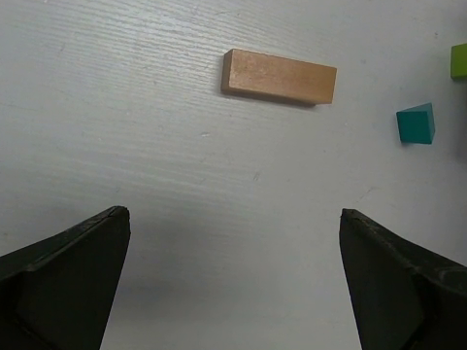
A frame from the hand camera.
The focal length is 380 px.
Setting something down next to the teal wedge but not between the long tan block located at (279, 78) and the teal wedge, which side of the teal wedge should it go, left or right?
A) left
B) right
B) right
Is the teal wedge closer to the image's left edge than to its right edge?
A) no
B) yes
A) no
